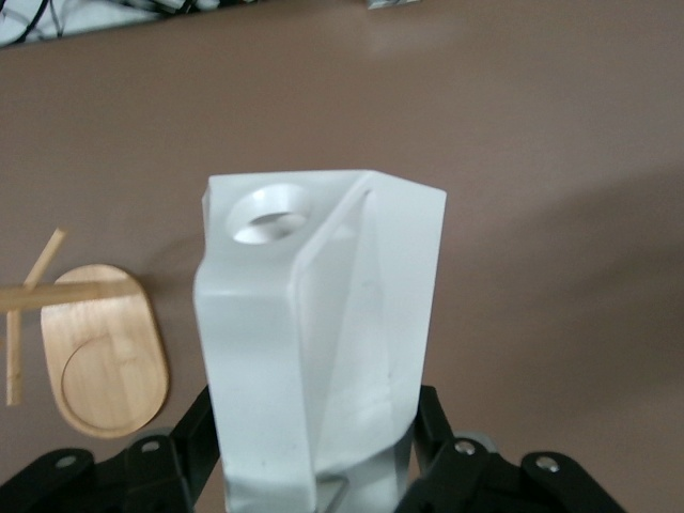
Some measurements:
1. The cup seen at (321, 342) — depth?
102 millimeters
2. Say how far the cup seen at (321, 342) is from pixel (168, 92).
554 millimeters
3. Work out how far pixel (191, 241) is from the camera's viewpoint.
543 millimeters
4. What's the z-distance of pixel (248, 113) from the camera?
553 millimeters
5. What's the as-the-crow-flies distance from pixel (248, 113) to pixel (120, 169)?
182 millimeters
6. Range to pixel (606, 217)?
596 millimeters
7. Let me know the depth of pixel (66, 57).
533 millimeters
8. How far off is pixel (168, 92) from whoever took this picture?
544 millimeters
